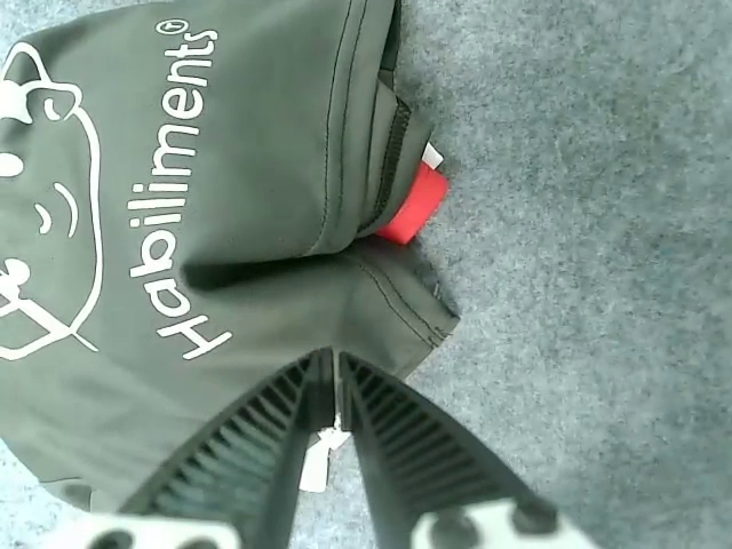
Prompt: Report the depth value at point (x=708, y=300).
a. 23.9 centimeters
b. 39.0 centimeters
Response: a

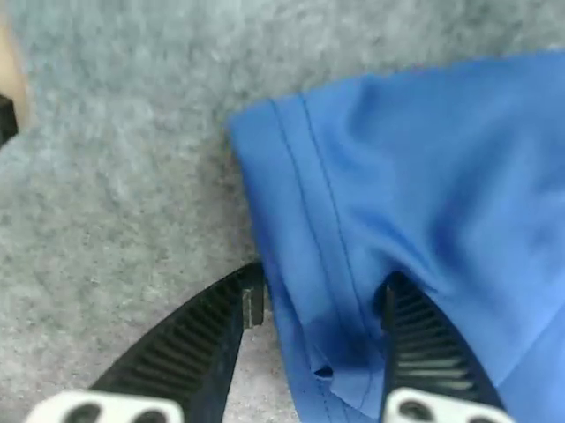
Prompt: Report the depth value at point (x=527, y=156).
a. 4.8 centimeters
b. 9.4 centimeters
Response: b

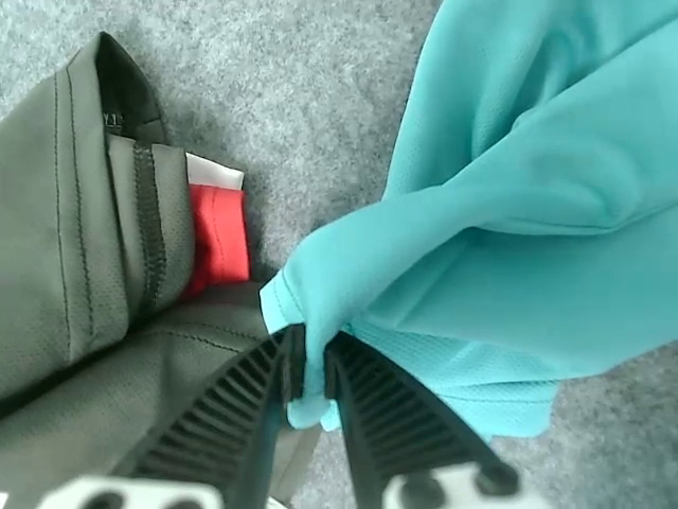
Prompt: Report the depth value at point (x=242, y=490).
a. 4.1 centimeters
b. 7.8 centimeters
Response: b

